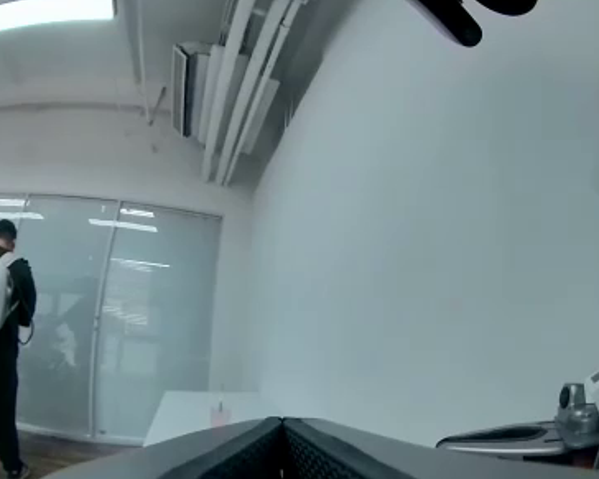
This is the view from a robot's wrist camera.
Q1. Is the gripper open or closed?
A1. The gripper looks closed, with its two jaws meeting at the bottom of the view.

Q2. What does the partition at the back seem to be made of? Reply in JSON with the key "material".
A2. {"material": "glass"}

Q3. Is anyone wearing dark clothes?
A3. Yes, the person at left.

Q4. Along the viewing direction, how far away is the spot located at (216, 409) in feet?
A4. about 2.4 feet

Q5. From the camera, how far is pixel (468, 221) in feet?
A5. about 1.5 feet

